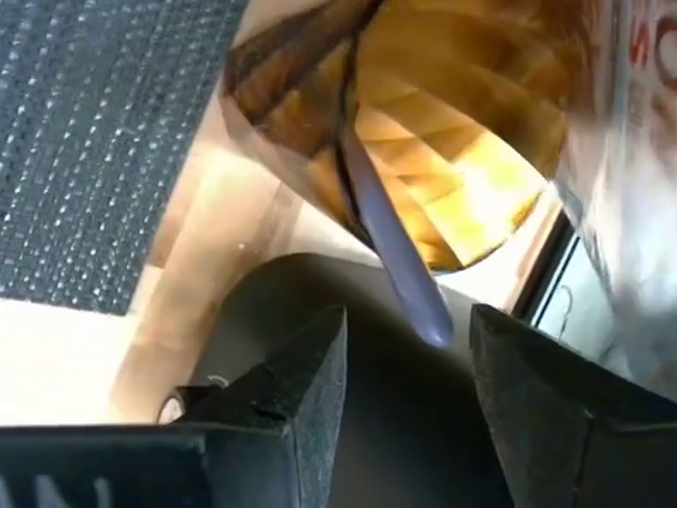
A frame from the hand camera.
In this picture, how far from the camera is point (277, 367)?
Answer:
Approximately 0.075 m
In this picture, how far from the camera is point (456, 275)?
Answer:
Approximately 0.308 m
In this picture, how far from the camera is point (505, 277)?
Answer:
Approximately 0.336 m
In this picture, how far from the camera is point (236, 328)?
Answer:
Approximately 0.208 m
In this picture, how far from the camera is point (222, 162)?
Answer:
Approximately 0.207 m
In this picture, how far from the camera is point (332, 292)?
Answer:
Approximately 0.205 m
